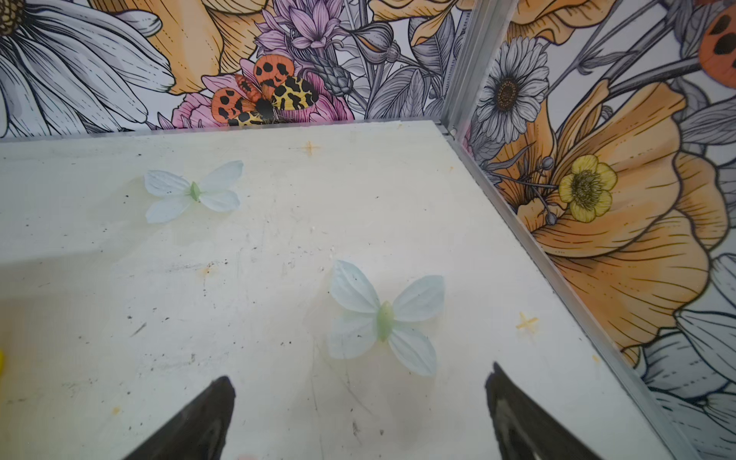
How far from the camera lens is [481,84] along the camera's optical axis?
0.384 m

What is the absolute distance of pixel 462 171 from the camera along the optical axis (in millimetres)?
334

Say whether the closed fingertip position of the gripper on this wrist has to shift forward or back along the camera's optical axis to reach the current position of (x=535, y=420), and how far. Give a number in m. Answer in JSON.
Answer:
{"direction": "back", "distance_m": 0.026}

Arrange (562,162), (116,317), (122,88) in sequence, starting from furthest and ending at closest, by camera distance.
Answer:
(122,88) → (562,162) → (116,317)

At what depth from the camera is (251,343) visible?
0.638ft

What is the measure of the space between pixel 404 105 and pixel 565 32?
21.2 centimetres

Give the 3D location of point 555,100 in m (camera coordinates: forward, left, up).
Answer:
(0.286, -0.217, 0.147)

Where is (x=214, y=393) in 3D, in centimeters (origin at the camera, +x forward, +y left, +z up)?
(8.3, 4.7, -4.6)

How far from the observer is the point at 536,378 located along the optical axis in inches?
7.67

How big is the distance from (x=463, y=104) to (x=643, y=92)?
229 millimetres

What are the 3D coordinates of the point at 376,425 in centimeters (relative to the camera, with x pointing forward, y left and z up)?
(17.0, -1.0, -11.4)

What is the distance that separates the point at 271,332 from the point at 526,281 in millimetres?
234

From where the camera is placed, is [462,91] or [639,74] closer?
[639,74]

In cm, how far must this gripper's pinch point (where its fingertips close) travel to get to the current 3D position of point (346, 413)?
9.8

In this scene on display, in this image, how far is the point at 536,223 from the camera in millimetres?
335

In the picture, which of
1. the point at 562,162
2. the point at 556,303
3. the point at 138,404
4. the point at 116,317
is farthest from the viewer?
the point at 562,162

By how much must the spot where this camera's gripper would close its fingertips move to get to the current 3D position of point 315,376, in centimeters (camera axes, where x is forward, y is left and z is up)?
(9.0, 3.2, -4.0)

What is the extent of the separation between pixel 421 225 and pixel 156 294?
0.815 ft

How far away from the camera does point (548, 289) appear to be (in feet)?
0.789

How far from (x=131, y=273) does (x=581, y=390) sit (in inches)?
14.66

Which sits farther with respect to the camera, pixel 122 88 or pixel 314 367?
pixel 122 88

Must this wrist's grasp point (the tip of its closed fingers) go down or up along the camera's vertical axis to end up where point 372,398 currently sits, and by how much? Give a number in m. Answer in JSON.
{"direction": "down", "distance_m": 0.052}

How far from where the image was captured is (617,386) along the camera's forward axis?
19.6 centimetres

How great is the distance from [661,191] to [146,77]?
0.545m

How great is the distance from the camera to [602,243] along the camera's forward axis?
0.263m

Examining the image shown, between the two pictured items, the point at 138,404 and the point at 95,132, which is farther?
the point at 95,132

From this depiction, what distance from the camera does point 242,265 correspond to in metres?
0.233
